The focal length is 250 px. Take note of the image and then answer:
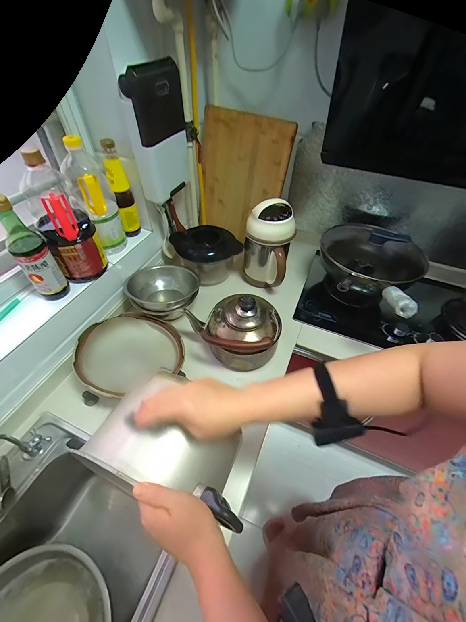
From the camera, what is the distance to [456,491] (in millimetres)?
213

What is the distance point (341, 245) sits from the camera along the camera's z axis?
0.894m

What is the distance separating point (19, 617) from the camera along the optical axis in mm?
531

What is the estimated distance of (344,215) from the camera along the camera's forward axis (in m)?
1.059

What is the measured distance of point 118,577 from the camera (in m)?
0.623

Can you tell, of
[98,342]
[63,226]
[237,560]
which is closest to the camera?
[63,226]

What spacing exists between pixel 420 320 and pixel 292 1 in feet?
3.864

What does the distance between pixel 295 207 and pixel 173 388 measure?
1023mm

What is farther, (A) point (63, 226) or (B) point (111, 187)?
(B) point (111, 187)

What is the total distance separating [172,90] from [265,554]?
5.474 feet

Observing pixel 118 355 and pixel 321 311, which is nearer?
pixel 118 355

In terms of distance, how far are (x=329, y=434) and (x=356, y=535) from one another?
0.481ft

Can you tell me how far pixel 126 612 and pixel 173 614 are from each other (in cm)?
22.6

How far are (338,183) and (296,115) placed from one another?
29.7cm

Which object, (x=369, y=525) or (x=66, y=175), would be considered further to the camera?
(x=66, y=175)

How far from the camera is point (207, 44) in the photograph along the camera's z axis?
2.697 feet

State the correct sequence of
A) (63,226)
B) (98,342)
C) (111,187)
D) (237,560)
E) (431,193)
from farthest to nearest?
(237,560)
(431,193)
(111,187)
(98,342)
(63,226)

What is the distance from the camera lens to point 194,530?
0.970 feet

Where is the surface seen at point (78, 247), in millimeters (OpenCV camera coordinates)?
(-370, -153, 608)

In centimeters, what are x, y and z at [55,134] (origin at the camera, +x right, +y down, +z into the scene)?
(-47.4, -47.2, 67.8)

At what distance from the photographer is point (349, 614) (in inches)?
12.01

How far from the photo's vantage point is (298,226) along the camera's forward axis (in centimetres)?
119.0

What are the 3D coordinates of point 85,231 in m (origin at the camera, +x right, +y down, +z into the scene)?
(-0.361, -0.195, 0.621)
